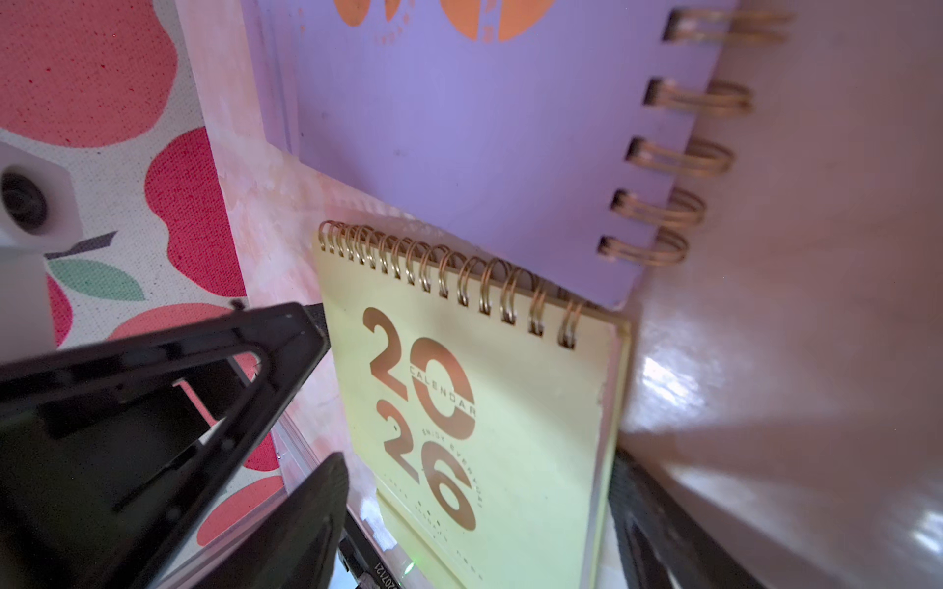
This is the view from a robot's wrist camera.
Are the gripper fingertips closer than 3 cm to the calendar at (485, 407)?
yes
